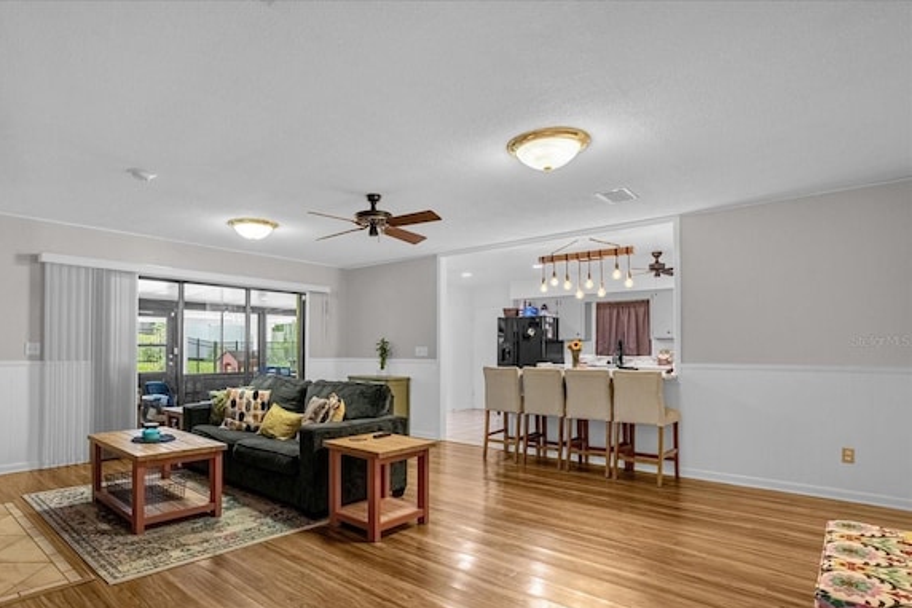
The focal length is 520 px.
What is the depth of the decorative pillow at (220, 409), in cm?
507.8
